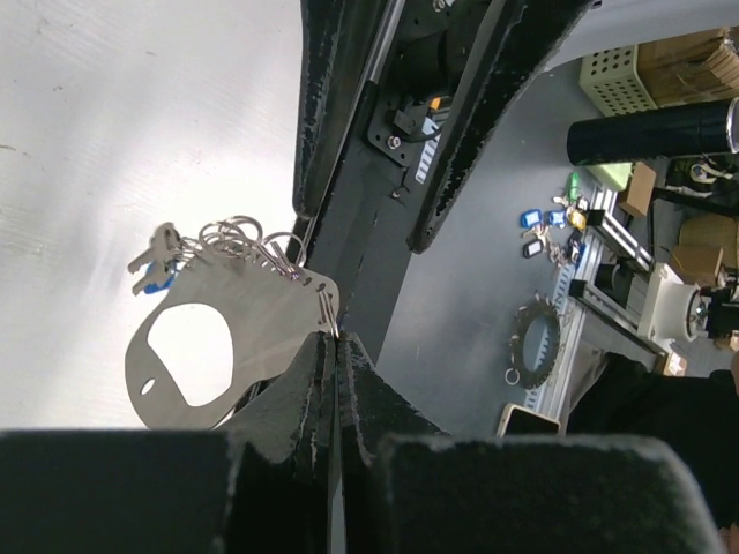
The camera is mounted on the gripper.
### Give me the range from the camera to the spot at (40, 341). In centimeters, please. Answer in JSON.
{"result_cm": 33.8}

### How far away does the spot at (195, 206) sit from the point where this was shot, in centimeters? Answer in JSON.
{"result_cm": 40.4}

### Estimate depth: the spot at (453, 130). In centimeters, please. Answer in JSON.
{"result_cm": 10.8}

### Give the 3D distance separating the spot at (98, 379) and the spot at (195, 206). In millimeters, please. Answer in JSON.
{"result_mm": 154}

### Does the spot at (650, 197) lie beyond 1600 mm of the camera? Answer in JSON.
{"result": true}

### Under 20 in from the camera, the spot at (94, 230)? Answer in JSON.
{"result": true}

